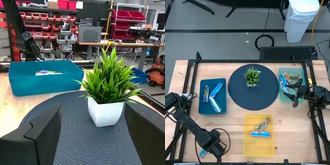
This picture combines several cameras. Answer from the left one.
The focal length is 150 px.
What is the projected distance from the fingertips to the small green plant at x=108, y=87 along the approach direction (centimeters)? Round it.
Estimated 19 cm.
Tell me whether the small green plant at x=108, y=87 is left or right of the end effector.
Looks like right.
